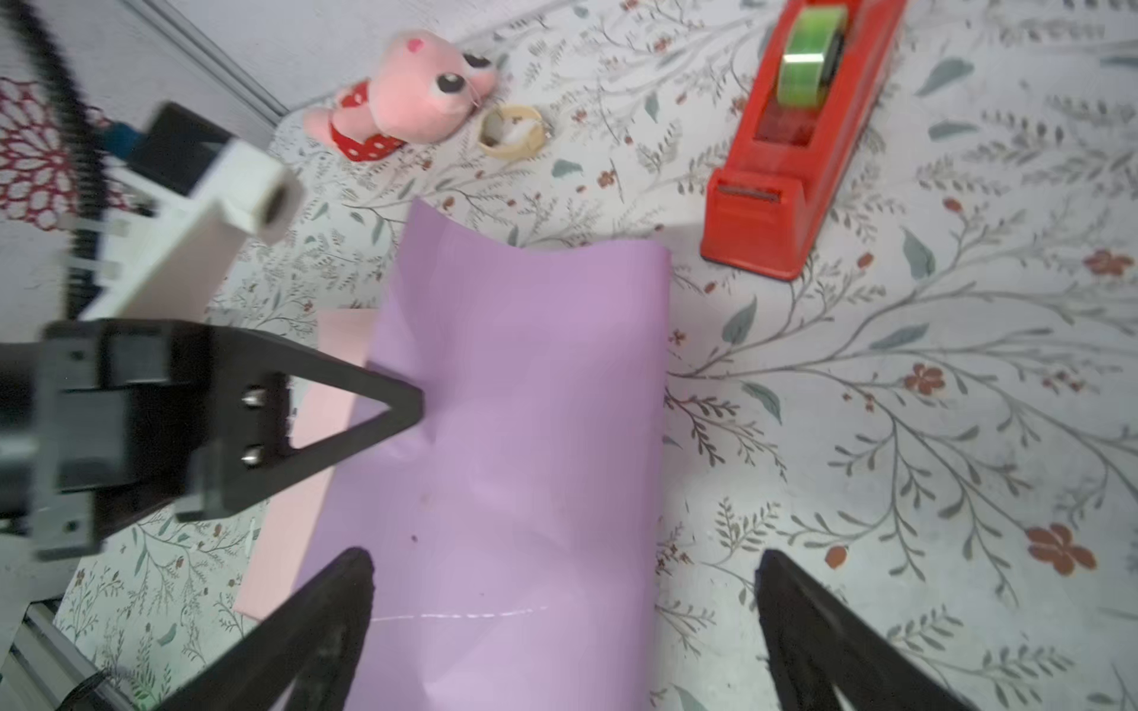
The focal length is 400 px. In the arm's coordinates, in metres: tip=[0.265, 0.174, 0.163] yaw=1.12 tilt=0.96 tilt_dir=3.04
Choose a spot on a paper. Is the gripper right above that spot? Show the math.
Paper: at (499, 509)
Where the gripper would land: (683, 547)
Gap right in the picture ≈ -0.069 m
Gap up in the picture ≈ 0.018 m
Picture right, in the arm's axes = (cos(yaw), sin(yaw)) = (cos(1.12), sin(1.12)) = (0.436, 0.900)
Picture up, in the arm's axes = (-sin(yaw), cos(yaw)) = (-0.900, 0.436)
Move = gap right * picture right + gap up * picture up = -0.069 * (0.436, 0.900) + 0.018 * (-0.900, 0.436) = (-0.046, -0.054) m
New position = tip + move = (0.265, 0.174) + (-0.046, -0.054) = (0.219, 0.120) m
Length of the move = sqrt((-0.046)^2 + (-0.054)^2) = 0.071 m
Lined up (within 0.02 m)? 0.071 >= 0.02, so no
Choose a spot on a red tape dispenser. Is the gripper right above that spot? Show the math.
Red tape dispenser: at (824, 67)
Where the gripper would land: (683, 547)
Gap right in the picture ≈ 0.109 m
Gap up in the picture ≈ 0.211 m
Picture right, in the arm's axes = (cos(yaw), sin(yaw)) = (cos(1.12), sin(1.12)) = (0.436, 0.900)
Picture up, in the arm's axes = (-sin(yaw), cos(yaw)) = (-0.900, 0.436)
Move = gap right * picture right + gap up * picture up = 0.109 * (0.436, 0.900) + 0.211 * (-0.900, 0.436) = (-0.142, 0.190) m
New position = tip + move = (0.265, 0.174) + (-0.142, 0.190) = (0.123, 0.364) m
Length of the move = sqrt((-0.142)^2 + 0.190^2) = 0.237 m
Lined up (within 0.02 m)? 0.237 >= 0.02, so no
